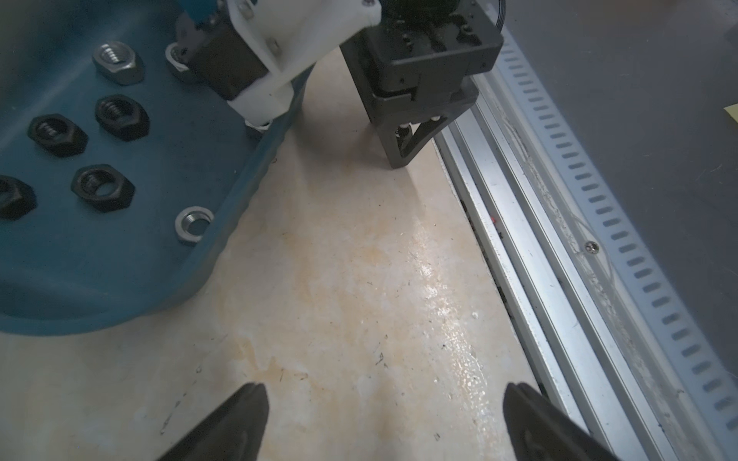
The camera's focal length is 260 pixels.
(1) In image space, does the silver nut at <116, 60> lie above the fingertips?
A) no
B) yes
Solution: B
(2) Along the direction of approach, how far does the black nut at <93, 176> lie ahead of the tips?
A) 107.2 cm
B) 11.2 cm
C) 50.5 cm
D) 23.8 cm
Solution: B
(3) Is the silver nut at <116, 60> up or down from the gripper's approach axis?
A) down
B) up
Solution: B
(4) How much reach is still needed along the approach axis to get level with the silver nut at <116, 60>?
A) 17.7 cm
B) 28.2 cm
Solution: A
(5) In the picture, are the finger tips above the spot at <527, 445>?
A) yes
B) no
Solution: A
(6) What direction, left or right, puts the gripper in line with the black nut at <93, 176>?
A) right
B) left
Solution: B
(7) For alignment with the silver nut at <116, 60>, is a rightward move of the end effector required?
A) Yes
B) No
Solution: B
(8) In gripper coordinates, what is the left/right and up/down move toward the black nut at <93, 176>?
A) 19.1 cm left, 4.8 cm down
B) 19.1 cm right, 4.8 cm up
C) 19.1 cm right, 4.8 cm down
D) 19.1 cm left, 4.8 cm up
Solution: D
